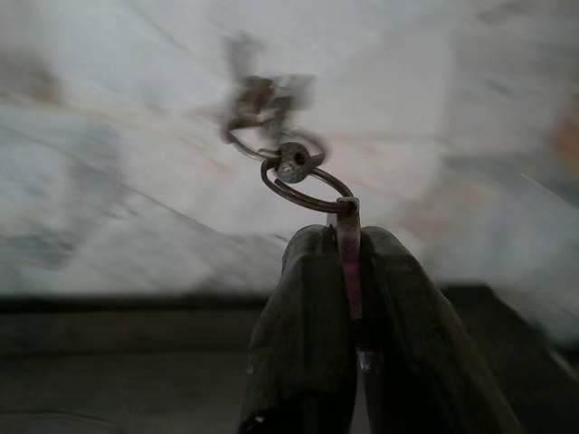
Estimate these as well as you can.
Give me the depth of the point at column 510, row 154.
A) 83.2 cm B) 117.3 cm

A

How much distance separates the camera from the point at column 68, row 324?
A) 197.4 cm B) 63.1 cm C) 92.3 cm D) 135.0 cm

C

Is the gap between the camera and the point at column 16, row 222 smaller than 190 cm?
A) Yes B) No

A

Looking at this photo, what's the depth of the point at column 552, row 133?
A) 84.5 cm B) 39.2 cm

A

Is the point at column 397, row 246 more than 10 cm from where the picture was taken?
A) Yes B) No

B

